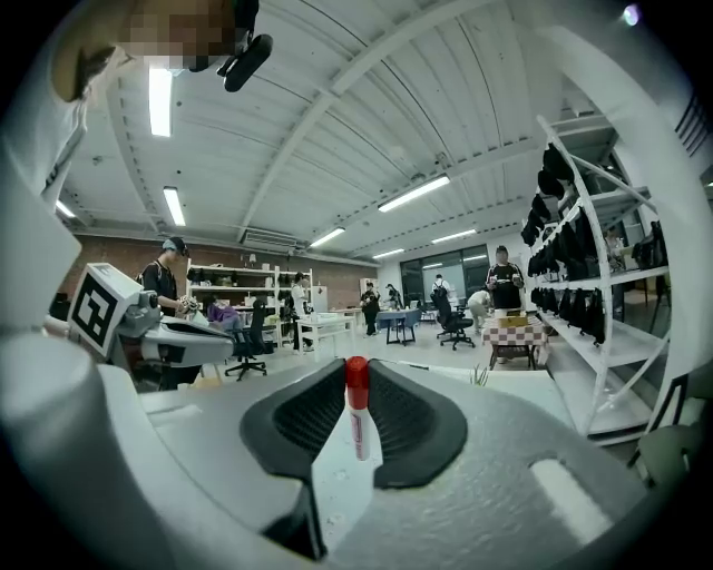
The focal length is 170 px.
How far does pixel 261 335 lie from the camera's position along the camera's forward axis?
7.405 feet

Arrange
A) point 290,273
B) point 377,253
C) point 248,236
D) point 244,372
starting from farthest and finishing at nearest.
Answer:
point 377,253 > point 290,273 > point 248,236 > point 244,372

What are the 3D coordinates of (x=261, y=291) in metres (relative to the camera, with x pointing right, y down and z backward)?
(-2.381, 0.249, -3.811)

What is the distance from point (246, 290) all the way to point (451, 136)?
180.89 inches

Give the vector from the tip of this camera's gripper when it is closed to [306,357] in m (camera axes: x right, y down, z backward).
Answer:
(-0.954, 1.396, -2.829)

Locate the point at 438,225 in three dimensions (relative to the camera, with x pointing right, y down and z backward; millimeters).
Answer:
(2090, -1449, -4027)

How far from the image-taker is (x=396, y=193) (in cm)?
269.8

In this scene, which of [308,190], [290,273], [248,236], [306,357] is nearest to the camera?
[308,190]

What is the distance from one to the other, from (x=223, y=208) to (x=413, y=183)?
3.43 m

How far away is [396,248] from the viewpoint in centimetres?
484.9

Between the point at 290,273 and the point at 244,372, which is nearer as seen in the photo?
the point at 244,372

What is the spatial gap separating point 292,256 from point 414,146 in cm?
405.7

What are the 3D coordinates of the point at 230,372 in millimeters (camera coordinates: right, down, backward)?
(-1952, 1397, -2019)

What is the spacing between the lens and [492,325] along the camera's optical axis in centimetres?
144.5

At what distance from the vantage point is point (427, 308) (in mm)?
4969

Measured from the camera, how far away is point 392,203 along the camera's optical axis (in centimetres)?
241.8

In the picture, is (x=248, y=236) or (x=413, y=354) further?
(x=248, y=236)

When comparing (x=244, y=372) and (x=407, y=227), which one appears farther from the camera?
(x=407, y=227)

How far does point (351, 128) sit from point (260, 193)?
153.7 cm

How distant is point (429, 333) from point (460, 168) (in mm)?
3712

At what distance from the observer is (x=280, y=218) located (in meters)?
3.23

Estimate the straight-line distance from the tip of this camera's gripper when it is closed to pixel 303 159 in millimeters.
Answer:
2467

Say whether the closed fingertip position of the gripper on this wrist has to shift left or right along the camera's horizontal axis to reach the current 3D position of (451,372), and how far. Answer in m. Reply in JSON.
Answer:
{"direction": "right", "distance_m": 0.354}

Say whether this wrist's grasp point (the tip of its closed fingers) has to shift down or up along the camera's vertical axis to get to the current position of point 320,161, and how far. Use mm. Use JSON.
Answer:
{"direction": "up", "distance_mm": 1626}

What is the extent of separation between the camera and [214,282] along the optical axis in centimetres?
293.9

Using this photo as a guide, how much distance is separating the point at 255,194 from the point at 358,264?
395.0 centimetres

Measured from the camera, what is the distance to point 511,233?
11.996 feet
